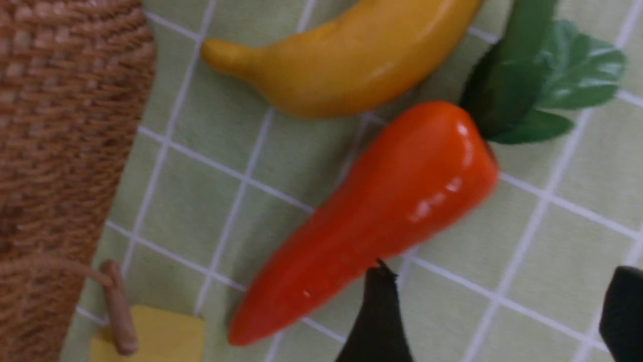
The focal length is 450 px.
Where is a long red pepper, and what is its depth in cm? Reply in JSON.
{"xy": [382, 210], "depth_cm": 15.1}
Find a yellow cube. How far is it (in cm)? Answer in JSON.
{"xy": [156, 337], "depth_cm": 19.1}
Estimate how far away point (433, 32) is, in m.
0.149
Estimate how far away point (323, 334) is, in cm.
20.0
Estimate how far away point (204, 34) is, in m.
0.202
